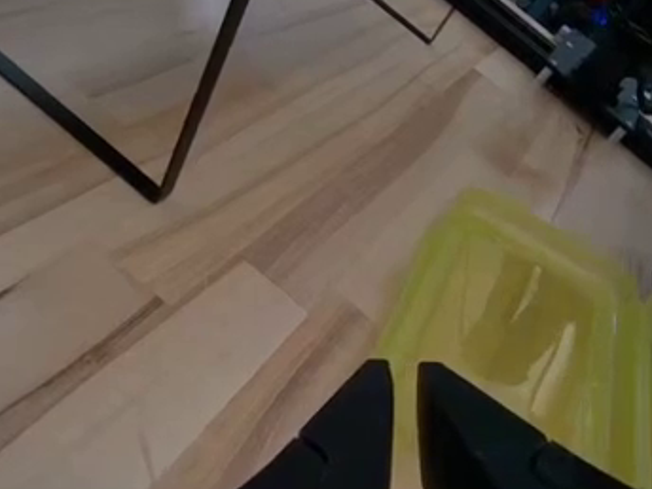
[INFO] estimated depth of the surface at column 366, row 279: 13 inches
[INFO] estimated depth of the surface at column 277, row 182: 14 inches
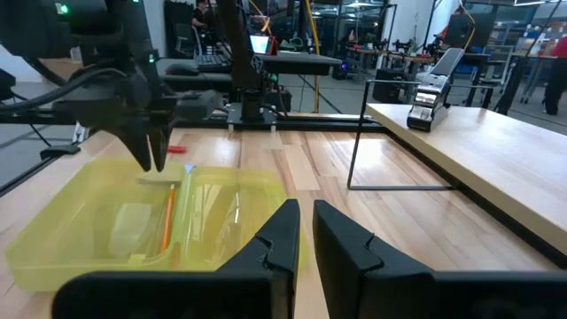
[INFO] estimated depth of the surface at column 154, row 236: 14 inches
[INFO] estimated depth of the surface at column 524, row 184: 8 inches
